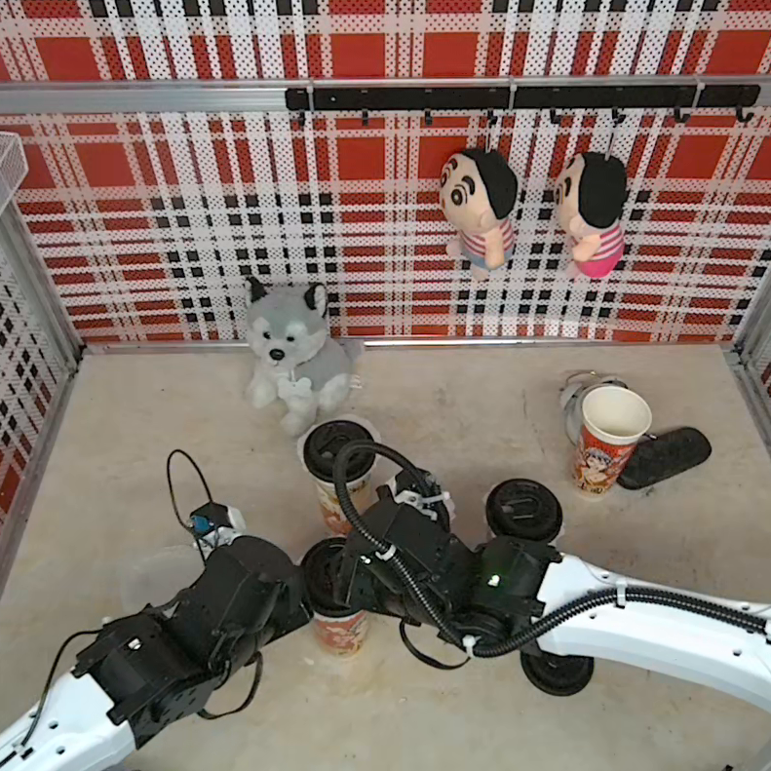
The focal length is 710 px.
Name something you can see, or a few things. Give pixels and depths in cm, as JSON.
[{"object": "black lid", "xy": [529, 502], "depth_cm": 82.3}, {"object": "grey white husky plush", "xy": [302, 366], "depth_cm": 105.0}]
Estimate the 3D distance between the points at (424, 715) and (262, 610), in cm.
35.0
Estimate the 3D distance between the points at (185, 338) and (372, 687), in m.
0.714
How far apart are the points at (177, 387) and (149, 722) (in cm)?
75.2
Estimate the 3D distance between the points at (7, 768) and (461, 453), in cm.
76.9
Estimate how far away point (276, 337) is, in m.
1.013
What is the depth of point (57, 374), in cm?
125.5
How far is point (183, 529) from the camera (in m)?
0.680
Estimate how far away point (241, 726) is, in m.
0.837
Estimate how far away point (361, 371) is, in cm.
119.9
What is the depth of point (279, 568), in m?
0.584
